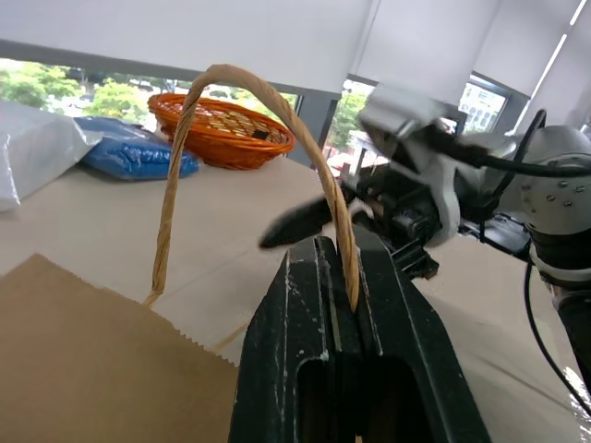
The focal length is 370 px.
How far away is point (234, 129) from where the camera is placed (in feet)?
2.419

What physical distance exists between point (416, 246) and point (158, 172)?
0.396 meters

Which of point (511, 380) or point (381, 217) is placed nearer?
point (381, 217)

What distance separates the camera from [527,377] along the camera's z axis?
1.157ft

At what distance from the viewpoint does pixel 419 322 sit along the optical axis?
2.38 inches

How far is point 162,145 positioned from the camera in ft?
1.719

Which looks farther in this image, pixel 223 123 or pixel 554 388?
pixel 223 123

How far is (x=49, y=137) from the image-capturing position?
1.328 feet

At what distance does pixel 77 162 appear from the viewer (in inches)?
19.70

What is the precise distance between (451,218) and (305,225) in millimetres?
95

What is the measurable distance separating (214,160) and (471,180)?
1.476ft

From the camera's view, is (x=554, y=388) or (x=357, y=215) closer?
(x=357, y=215)

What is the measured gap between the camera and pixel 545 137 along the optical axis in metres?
0.256

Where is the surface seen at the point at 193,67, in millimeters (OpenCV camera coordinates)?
(-242, -364, 853)

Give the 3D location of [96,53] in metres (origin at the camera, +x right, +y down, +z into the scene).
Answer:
(-0.379, -0.321, 0.683)

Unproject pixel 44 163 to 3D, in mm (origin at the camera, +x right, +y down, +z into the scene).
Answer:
(-285, -66, 407)

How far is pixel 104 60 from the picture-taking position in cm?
69.2

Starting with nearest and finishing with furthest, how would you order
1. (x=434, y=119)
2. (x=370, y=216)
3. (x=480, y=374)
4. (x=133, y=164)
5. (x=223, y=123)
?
(x=434, y=119), (x=370, y=216), (x=480, y=374), (x=133, y=164), (x=223, y=123)

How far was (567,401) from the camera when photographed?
0.336 meters

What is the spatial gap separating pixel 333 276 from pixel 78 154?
0.480 metres

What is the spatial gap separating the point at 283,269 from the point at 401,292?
2.3 centimetres

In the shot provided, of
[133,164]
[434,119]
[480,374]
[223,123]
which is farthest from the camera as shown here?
[223,123]

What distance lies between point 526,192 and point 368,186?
0.116 m
